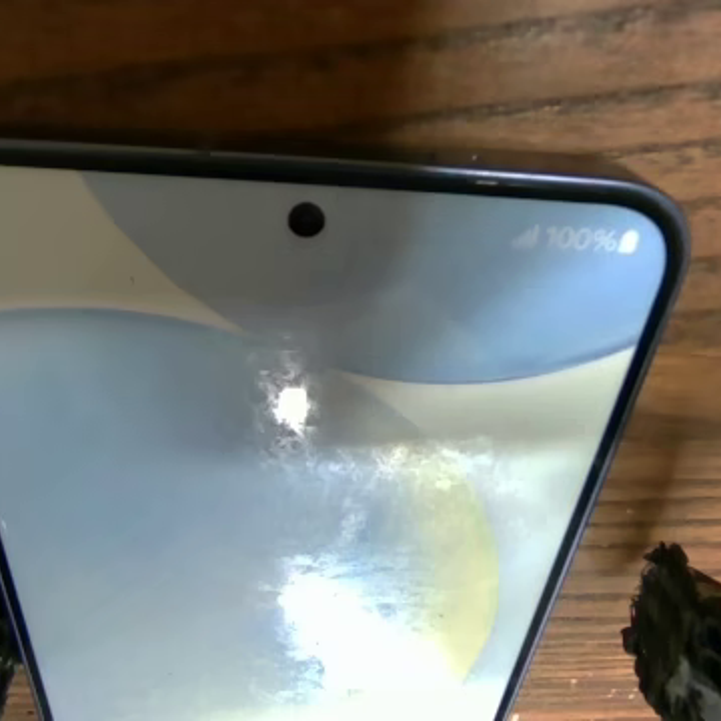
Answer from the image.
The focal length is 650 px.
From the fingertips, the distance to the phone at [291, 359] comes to 41 millimetres.
